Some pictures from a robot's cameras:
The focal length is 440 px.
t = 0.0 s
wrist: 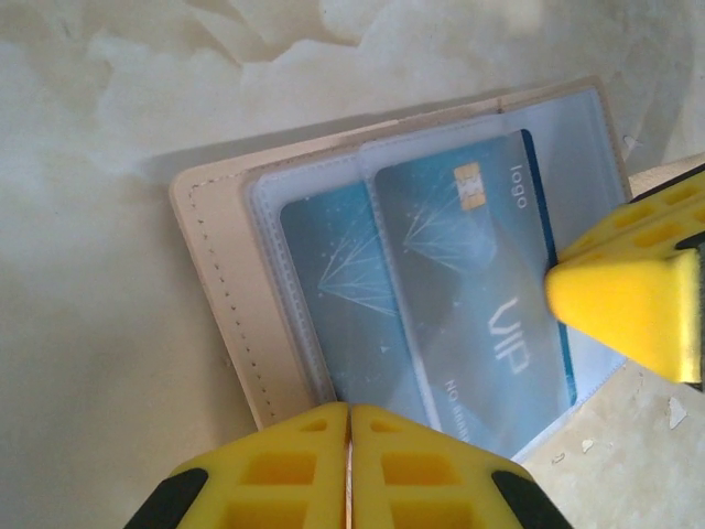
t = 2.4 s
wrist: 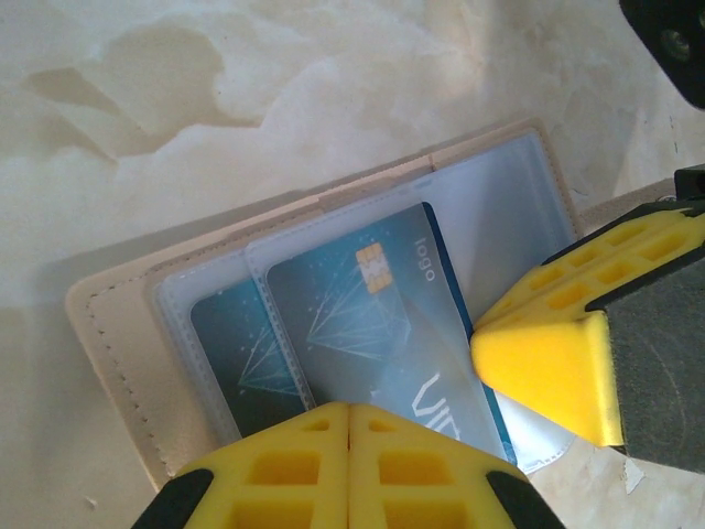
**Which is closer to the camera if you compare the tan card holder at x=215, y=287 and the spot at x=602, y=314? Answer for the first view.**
The tan card holder at x=215, y=287

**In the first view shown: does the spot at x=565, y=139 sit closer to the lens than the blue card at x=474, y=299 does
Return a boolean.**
False

